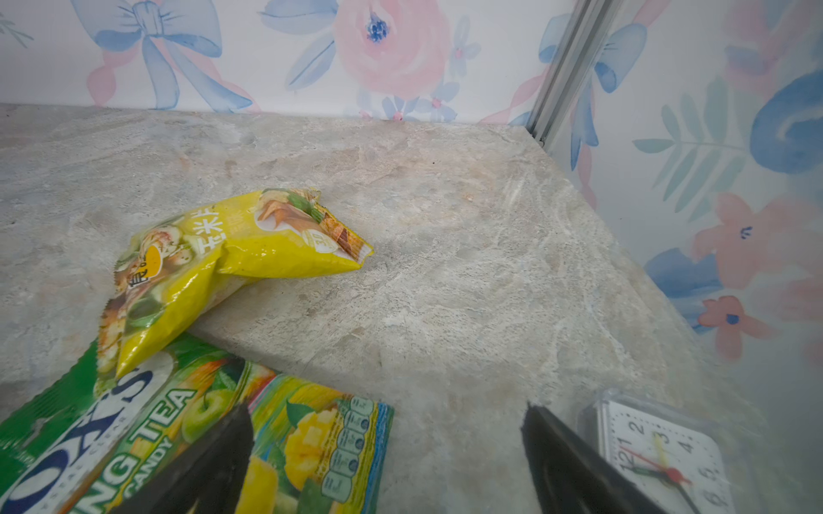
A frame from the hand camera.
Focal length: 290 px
Query: Is the small white clock sitting left or right of the fingertips?
Result: right
Query: I want to know the distance between the gripper fingertips and the green packet at (84, 446). I need it in millimetres. Just the number.
Result: 128
Query: In the left-right direction, how far is the yellow packet at (301, 240) from the fingers? I need it in millimetres. Just the number. Positive means left.
Result: +45
Query: What is the forward (approach-axis) distance from the jaw tips to the yellow packet at (301, 240)? I need it in millimetres. Just the number.
Result: 81
Query: What's the approach distance from the fingertips to the small white clock? I need it in millimetres. Just the number.
Result: 20
